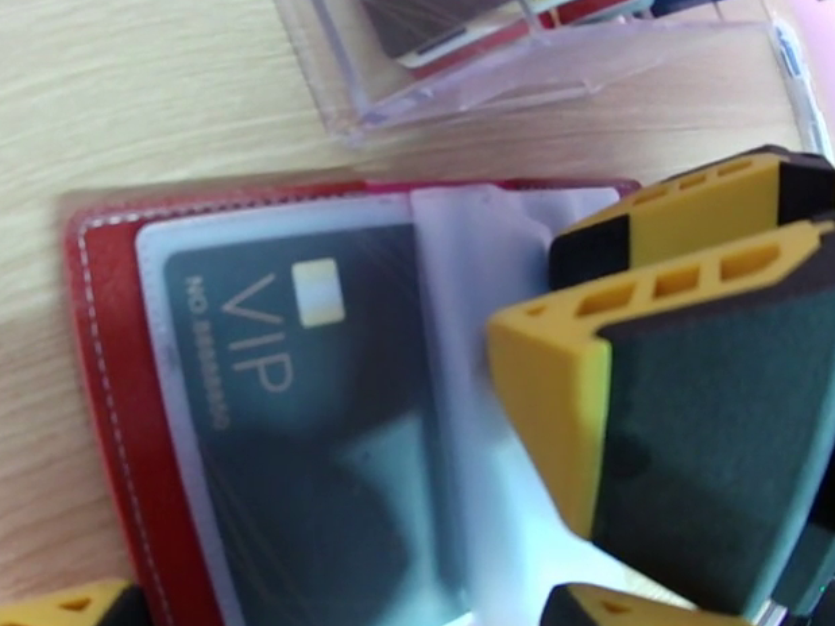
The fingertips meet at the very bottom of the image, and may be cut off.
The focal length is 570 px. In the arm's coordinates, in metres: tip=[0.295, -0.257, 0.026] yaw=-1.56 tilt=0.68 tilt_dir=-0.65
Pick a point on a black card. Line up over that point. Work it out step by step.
Black card: at (319, 453)
Where the gripper would land: (324, 591)
Offset right in the picture: about -0.002 m
Offset up in the picture: about 0.028 m
Picture right, in the arm's axes = (cos(yaw), sin(yaw)) = (cos(-1.56), sin(-1.56)) = (0.011, -1.000)
Picture up, in the arm's axes = (-sin(yaw), cos(yaw)) = (1.000, 0.011)
Move = offset right * picture right + offset up * picture up = -0.002 * (0.011, -1.000) + 0.028 * (1.000, 0.011) = (0.028, 0.002) m
Goal = tip + move = (0.295, -0.257) + (0.028, 0.002) = (0.323, -0.255) m
Length of the move = sqrt(0.028^2 + 0.002^2) = 0.028 m
Lined up to begin with (within 0.02 m)? 0.028 >= 0.02, so no
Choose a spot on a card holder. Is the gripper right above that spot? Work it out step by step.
Card holder: at (108, 360)
Where the gripper would land: (324, 591)
Offset right in the picture: about -0.039 m
Offset up in the picture: about 0.044 m
Picture right, in the arm's axes = (cos(yaw), sin(yaw)) = (cos(-1.56), sin(-1.56)) = (0.011, -1.000)
Picture up, in the arm's axes = (-sin(yaw), cos(yaw)) = (1.000, 0.011)
Move = offset right * picture right + offset up * picture up = -0.039 * (0.011, -1.000) + 0.044 * (1.000, 0.011) = (0.044, 0.039) m
Goal = tip + move = (0.295, -0.257) + (0.044, 0.039) = (0.339, -0.218) m
Length of the move = sqrt(0.044^2 + 0.039^2) = 0.059 m
Lined up (within 0.02 m)? 0.059 >= 0.02, so no
